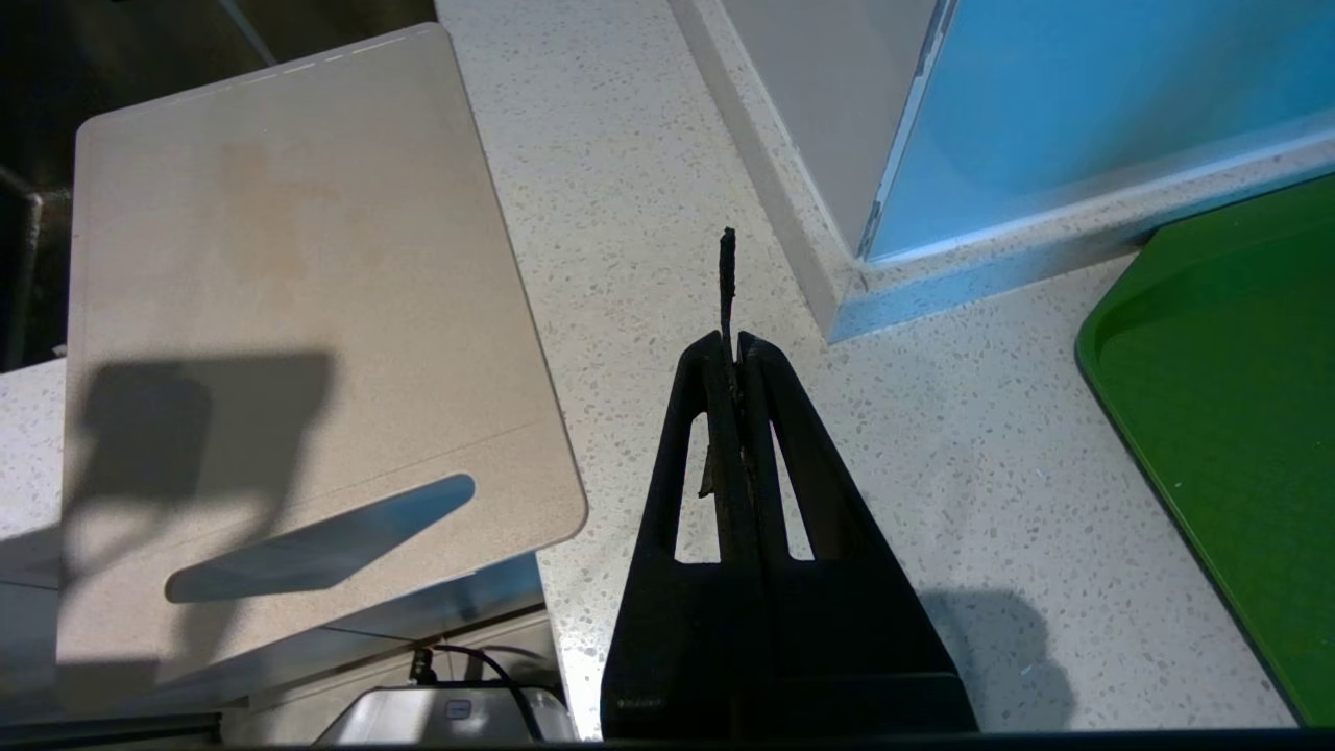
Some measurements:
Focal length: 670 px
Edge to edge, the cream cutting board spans 10.4in.
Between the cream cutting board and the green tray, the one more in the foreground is the green tray.
